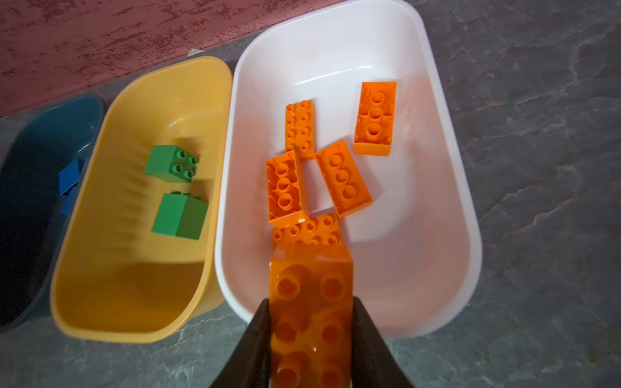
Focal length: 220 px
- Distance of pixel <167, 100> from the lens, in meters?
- 0.273 m
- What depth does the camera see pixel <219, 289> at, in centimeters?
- 17.3 cm
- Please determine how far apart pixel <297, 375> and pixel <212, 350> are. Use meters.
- 0.169 m
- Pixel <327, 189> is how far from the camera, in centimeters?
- 19.9 cm
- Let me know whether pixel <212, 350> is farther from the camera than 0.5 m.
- no
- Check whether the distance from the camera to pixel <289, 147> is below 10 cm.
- no
